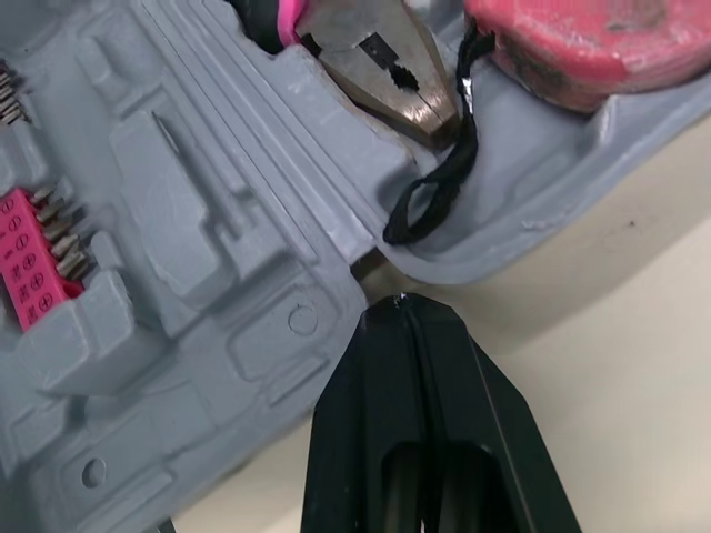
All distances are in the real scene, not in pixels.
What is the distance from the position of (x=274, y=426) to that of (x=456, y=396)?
46 mm

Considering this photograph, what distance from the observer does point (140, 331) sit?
114 mm

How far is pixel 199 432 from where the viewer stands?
0.363ft

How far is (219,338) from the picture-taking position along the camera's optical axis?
11.3 centimetres

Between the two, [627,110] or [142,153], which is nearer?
[627,110]

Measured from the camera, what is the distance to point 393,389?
65mm

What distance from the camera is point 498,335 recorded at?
0.335ft

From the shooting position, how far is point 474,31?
0.353ft

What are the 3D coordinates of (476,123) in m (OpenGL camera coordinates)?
(0.031, 0.036, -0.109)

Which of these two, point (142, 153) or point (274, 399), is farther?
point (142, 153)

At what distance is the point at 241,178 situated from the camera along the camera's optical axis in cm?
11.6

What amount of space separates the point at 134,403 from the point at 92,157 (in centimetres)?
8.2

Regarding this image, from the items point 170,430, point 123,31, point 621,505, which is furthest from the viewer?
point 123,31

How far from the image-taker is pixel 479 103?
0.11m

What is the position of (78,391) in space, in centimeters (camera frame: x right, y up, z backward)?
(-7.3, -3.3, -11.6)

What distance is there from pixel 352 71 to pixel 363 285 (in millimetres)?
58

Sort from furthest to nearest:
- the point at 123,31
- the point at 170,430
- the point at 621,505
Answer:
the point at 123,31
the point at 170,430
the point at 621,505

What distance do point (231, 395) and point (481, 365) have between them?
66 millimetres

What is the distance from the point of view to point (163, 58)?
136mm

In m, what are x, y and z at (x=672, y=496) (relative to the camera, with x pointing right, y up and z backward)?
(0.065, -0.046, -0.086)

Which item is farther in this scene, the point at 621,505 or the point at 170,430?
the point at 170,430

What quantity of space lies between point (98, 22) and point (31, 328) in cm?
11.5

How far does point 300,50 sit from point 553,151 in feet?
0.24
